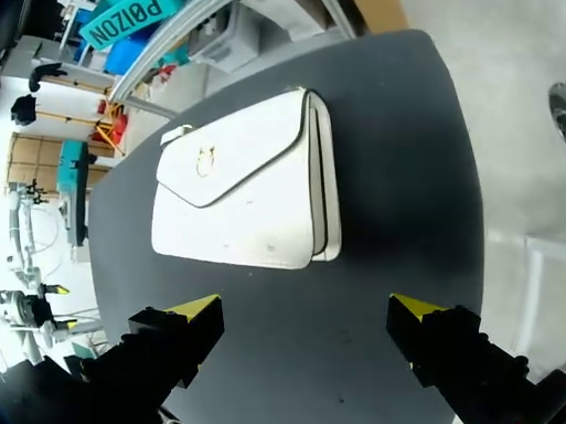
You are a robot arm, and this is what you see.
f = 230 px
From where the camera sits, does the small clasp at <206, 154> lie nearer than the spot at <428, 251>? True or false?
false

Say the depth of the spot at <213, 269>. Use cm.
approximately 27.1 cm

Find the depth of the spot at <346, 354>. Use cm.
approximately 17.8 cm

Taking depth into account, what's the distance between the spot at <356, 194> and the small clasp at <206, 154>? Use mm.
approximately 133 mm

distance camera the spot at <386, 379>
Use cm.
approximately 15.5 cm

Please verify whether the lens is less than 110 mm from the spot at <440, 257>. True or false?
false

